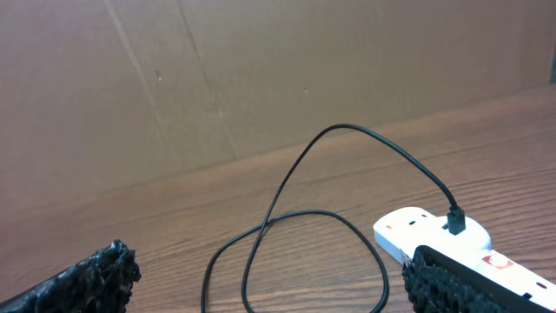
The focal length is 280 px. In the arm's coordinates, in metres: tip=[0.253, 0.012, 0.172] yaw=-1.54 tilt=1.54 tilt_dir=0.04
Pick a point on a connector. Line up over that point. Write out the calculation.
Connector: pixel (456, 216)
Going straight down, the gripper lands: below the image
Gap right in the image ≈ 0.121 m
Gap up in the image ≈ 0.113 m
Image right, in the arm's axes = (cos(yaw), sin(yaw)) = (cos(-1.54), sin(-1.54)) = (0.031, -1.000)
Image up, in the arm's axes = (-sin(yaw), cos(yaw)) = (1.000, 0.031)
Move = gap right × image right + gap up × image up = 0.121 × (0.031, -1.000) + 0.113 × (1.000, 0.031) = (0.117, -0.117) m
New position = tip + move = (0.253, 0.012) + (0.117, -0.117) = (0.370, -0.105) m
Distance to move = √(0.117² + (-0.117)²) = 0.165 m
Lined up to begin with (within 0.02 m)? 0.165 ≥ 0.02, so no
